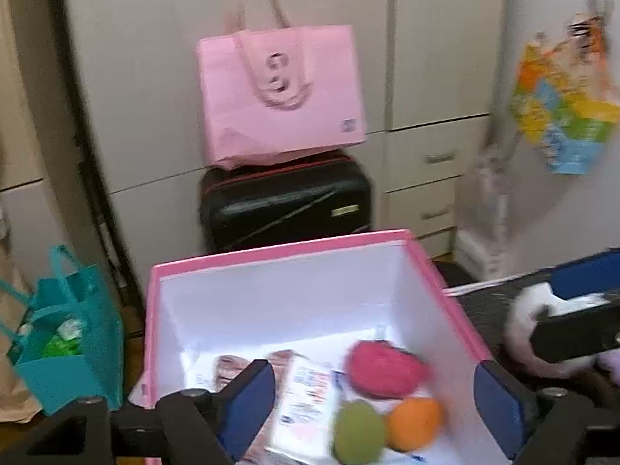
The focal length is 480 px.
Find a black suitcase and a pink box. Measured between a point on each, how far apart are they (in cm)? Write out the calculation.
Black suitcase: pixel (319, 197), depth ≈ 93.3 cm
Pink box: pixel (319, 297), depth ≈ 39.8 cm
Gap across the image ≈ 16.3 cm
Depth gap = 93.3 - 39.8 = 53.5 cm
Distance = √(gap across the image² + depth gap²) = √(16.3² + 53.5²) = 55.9 cm
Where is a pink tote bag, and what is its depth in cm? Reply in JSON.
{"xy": [280, 93], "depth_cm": 88.1}
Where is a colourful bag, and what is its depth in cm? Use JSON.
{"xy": [86, 377], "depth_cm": 78.5}
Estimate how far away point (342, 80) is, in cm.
91.7
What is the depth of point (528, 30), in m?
1.088
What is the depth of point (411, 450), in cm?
32.7
